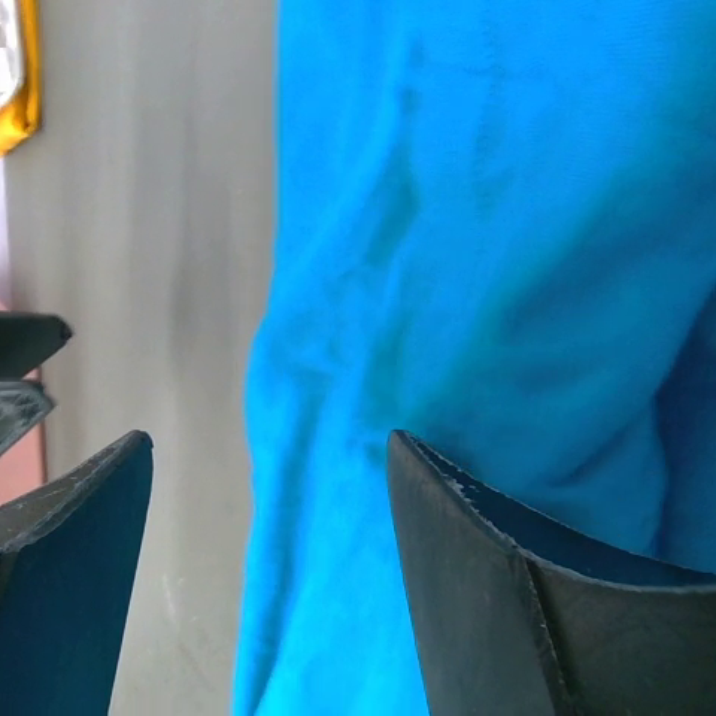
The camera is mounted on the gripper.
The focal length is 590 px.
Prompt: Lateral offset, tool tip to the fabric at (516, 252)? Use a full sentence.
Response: The lateral offset of the fabric at (516, 252) from the gripper fingertips is 0.048 meters right.

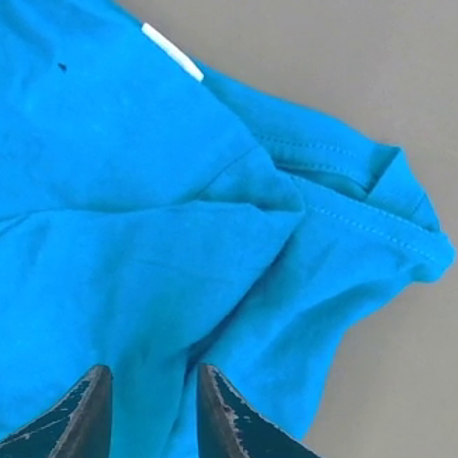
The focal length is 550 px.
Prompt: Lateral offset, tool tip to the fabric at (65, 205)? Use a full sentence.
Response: The lateral offset of the fabric at (65, 205) from the gripper fingertips is 0.031 meters left.

